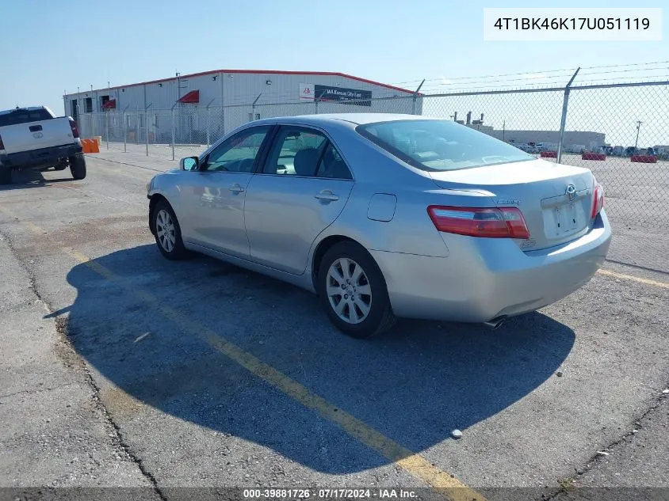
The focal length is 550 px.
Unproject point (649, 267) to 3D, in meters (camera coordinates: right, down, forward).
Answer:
(3.31, 0.18, 5.82)

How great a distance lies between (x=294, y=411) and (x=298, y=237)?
1.59m

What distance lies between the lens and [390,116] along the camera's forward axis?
15.1ft

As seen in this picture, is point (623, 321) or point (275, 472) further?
point (623, 321)

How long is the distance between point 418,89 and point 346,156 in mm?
7012

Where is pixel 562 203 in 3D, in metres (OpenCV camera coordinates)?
(1.51, -0.32, 3.67)

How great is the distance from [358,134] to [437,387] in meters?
1.93

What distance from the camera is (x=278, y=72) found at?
42.1m

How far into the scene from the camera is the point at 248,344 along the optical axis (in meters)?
4.03

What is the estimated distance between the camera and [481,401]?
3253mm

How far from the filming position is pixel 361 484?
100 inches

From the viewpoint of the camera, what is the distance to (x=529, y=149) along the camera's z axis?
13.1 meters

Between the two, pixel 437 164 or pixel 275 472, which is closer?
pixel 275 472

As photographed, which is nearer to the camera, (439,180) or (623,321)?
(439,180)

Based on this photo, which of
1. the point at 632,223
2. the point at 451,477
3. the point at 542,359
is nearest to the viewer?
the point at 451,477

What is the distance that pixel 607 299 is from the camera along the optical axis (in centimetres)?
487

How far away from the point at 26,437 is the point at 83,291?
2491mm

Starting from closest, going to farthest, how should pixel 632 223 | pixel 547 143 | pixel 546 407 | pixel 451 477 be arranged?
pixel 451 477 < pixel 546 407 < pixel 632 223 < pixel 547 143

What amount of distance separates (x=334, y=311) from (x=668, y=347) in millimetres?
2388

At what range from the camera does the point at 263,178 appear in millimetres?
4769

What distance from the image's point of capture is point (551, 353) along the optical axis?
386cm

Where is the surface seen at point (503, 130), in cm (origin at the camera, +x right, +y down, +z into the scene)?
(309, -219, 1012)

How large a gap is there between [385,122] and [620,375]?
8.10ft
